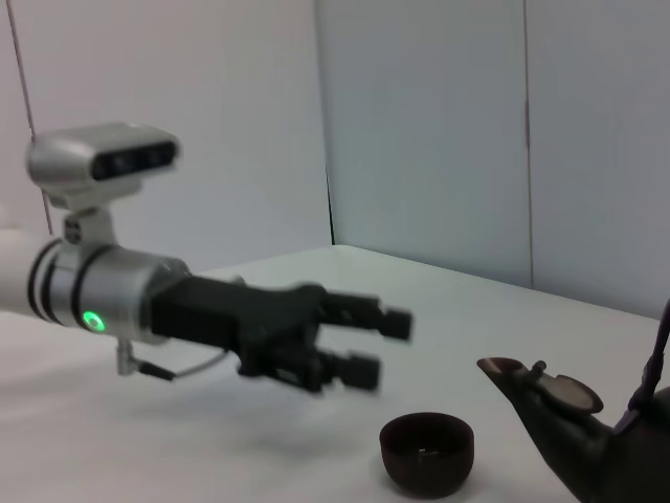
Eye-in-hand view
* **the spot at (144, 258) distance from viewpoint:** 40.7 cm
* **range the spot at (144, 258) to the spot at (165, 315):** 4.3 cm
* **3D dist the spot at (360, 400) to the spot at (171, 306):** 15.8 cm
* **distance from camera to the spot at (353, 90):** 90.7 cm
* **far object the spot at (171, 306) vs the spot at (360, 400):** the spot at (360, 400)
* **the spot at (650, 36) camera depth:** 54.0 cm
* **est. distance the spot at (353, 90) to the spot at (650, 36):** 44.4 cm
* **depth offset the spot at (165, 315) relative to the spot at (558, 471):** 14.1 cm
